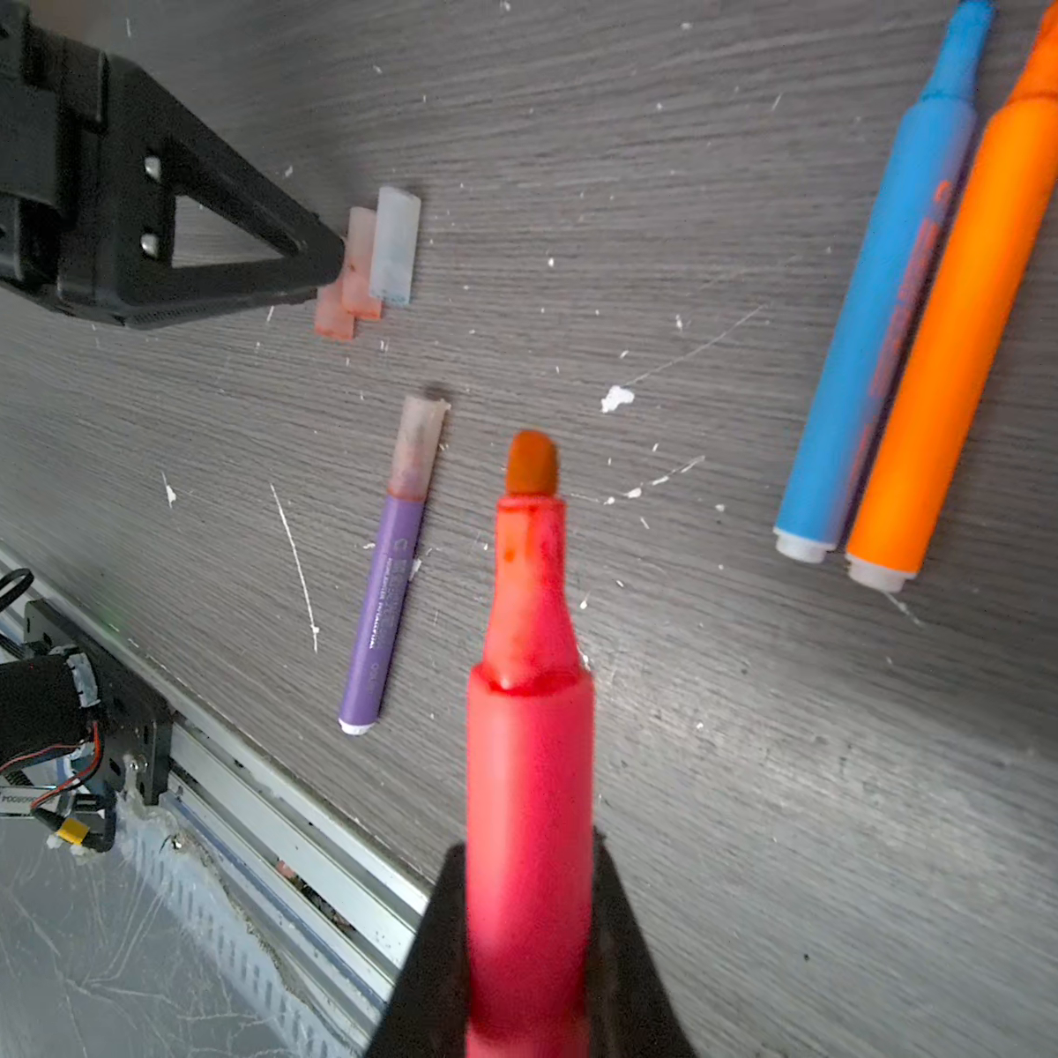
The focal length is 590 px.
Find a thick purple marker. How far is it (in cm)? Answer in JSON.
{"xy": [424, 413], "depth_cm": 21.4}
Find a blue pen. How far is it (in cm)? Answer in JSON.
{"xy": [935, 134], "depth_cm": 12.8}
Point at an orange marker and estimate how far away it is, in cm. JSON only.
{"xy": [1024, 145], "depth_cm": 12.0}
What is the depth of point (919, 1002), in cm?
15.0
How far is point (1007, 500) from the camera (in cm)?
13.5
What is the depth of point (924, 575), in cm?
14.4
